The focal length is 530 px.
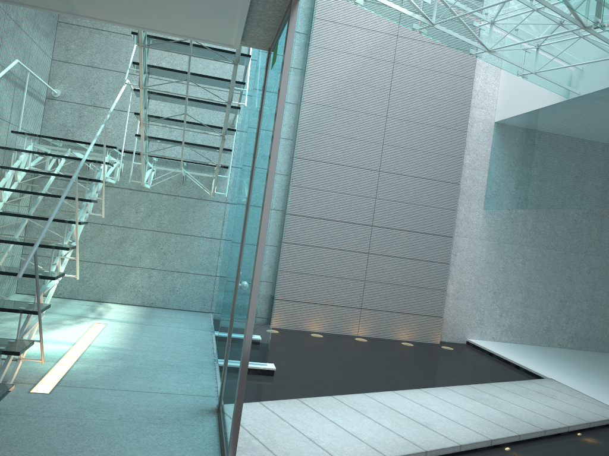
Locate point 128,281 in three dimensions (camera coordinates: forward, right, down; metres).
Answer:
(5.56, -1.85, 0.76)

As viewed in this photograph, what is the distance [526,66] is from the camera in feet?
15.5

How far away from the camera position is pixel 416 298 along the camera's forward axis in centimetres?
600

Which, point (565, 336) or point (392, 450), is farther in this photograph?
point (565, 336)

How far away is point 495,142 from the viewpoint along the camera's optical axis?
633 centimetres

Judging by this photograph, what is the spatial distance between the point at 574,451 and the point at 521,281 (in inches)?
137

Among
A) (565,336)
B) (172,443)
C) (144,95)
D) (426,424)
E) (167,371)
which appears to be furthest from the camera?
(565,336)

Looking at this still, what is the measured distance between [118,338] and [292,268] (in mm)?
2107

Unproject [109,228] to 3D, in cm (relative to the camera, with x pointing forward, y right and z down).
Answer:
(553, -204, 19)

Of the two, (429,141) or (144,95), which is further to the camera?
(429,141)

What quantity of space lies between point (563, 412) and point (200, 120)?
430 cm

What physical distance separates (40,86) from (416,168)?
403 centimetres

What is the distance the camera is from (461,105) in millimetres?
6132

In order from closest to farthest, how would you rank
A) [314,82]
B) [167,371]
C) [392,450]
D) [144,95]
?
[392,450] < [167,371] < [144,95] < [314,82]

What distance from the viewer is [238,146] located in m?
4.77

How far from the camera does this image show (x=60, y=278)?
11.6 feet

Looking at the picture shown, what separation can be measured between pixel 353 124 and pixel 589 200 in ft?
8.11

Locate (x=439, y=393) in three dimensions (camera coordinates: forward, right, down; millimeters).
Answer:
(3827, 982, 1340)

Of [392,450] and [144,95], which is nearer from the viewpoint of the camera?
[392,450]

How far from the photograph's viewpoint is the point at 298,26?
4.01m

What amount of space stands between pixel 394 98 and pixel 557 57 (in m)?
1.76

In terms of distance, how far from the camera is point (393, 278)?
5949 mm

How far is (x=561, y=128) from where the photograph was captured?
5.18m
